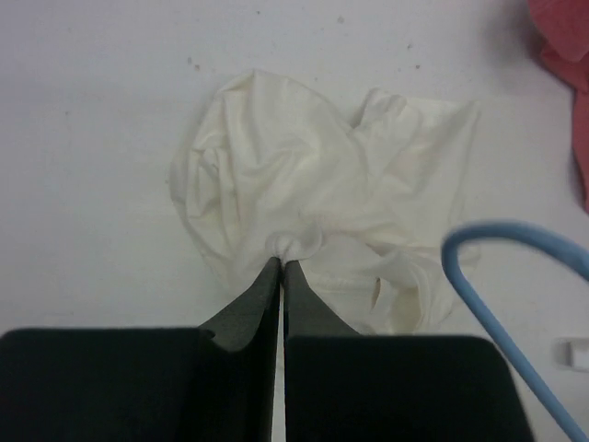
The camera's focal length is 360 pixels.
Distance (the point at 143,141, the point at 553,157) (cm) ... 50.3
deeper of the point at 122,105 and the point at 425,62 ... point at 425,62
the point at 165,271 vs the point at 553,157 closest ... point at 165,271
measured depth of the point at 305,150 (cm) ... 37.5
line length the point at 165,271 to the point at 425,62 (cm) ... 39.7
estimated depth of the point at 143,141 (cm) ... 38.3
